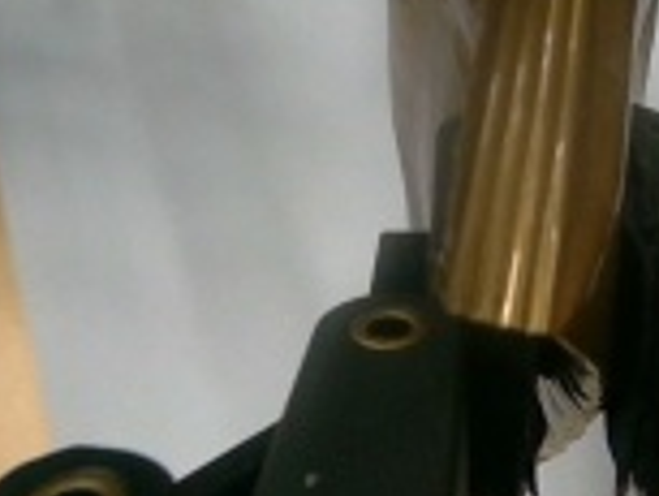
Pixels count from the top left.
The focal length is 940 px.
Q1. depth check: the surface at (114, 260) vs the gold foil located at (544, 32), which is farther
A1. The surface at (114, 260)

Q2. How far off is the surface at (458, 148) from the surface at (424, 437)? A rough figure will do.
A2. 3 centimetres

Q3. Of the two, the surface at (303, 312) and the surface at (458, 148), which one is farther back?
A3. The surface at (303, 312)

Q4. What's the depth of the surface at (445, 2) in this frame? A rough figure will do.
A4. 9 centimetres

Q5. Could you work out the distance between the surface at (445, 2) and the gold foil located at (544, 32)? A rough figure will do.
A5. 2 centimetres

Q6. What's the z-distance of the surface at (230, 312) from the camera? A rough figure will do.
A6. 36 centimetres

